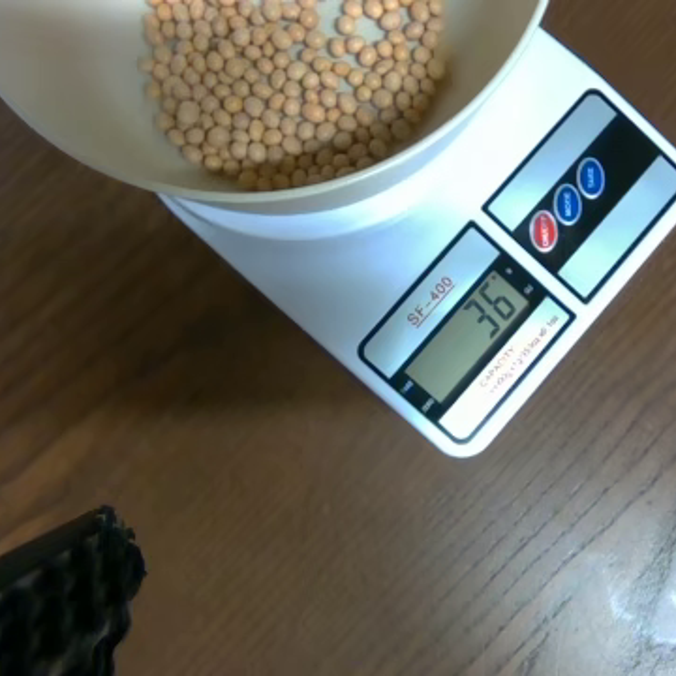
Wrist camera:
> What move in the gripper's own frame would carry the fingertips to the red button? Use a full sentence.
Seen from the gripper's frame, the fingertips reach the red button by moving 46 millimetres right, 3 millimetres up and 165 millimetres forward.
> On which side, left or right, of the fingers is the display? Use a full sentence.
From the hand's current position, the display is to the right.
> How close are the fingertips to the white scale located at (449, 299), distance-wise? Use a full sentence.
From the fingertips, the distance to the white scale comes to 150 millimetres.
